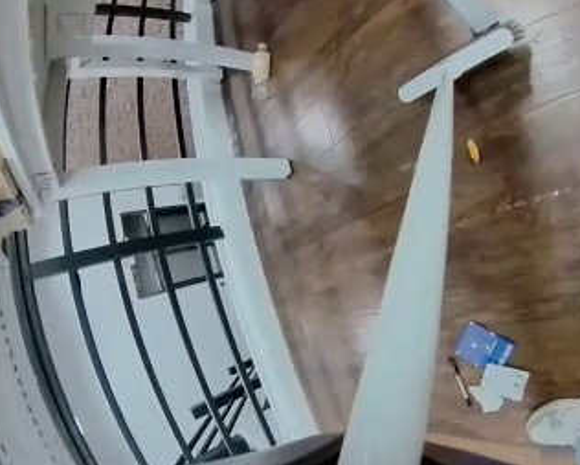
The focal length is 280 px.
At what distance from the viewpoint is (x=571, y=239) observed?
33.4 centimetres

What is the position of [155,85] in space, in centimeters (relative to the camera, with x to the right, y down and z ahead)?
(-208.5, -222.3, 414.4)

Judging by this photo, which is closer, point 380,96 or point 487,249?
point 487,249

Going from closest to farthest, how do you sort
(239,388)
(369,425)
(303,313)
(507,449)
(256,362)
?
(369,425) → (507,449) → (303,313) → (256,362) → (239,388)

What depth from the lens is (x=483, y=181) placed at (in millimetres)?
480

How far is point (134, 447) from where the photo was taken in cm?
87.7

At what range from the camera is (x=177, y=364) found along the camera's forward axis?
4.768 meters

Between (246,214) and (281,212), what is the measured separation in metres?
0.320

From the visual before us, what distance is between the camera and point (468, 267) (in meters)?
0.514

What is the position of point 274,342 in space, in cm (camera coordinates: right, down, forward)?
(-8.9, 50.3, 124.4)

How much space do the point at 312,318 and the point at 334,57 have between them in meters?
0.889

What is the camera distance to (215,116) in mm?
1461

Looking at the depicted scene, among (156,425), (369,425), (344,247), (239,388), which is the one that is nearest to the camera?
(369,425)

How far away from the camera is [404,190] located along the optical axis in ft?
2.114

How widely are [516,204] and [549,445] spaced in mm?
570

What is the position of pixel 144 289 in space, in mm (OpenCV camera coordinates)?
(-3011, 1032, 5605)

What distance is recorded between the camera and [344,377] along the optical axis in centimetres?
91.6

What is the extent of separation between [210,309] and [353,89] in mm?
5401

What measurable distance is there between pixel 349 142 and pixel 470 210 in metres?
0.401

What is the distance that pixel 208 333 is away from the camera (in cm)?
523.4

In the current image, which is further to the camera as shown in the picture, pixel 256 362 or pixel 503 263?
pixel 256 362

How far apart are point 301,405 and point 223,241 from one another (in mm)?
875
